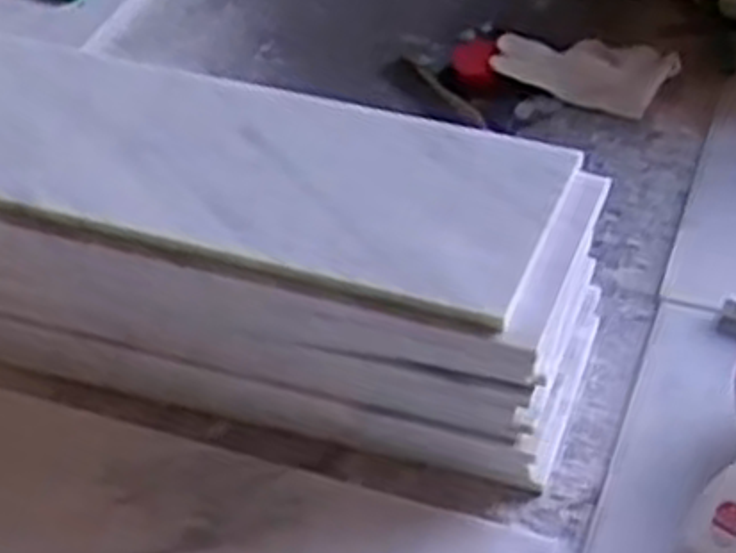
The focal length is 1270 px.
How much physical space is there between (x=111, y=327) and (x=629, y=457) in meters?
0.331

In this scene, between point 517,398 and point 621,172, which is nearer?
point 517,398

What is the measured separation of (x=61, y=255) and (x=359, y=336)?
0.186 m

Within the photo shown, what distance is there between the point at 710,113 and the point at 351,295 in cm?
47.7

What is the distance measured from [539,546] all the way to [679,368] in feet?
0.583

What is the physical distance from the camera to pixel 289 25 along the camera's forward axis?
3.905 feet

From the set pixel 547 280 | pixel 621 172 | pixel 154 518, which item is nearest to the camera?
pixel 547 280

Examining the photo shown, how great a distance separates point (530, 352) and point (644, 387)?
201 mm

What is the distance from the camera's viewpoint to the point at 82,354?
2.778 ft

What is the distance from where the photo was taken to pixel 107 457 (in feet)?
2.647

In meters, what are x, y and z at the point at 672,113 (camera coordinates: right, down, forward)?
(0.251, -0.134, 1.028)

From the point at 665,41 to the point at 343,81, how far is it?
286 mm

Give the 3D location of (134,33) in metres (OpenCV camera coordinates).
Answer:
(-0.213, -0.223, 1.175)

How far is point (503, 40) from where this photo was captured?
3.591 ft

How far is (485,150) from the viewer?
75.2 cm

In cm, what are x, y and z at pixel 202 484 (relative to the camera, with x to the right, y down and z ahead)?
(-9.9, 12.4, 78.5)

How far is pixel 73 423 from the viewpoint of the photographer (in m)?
0.826

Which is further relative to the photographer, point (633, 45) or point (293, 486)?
point (633, 45)

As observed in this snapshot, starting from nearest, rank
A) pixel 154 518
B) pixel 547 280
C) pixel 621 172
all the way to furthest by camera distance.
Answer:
pixel 547 280 → pixel 154 518 → pixel 621 172

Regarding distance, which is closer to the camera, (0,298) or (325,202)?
(325,202)

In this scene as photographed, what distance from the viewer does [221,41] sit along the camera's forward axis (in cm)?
118.0

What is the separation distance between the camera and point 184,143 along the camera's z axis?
784 mm

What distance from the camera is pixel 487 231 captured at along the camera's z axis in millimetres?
701
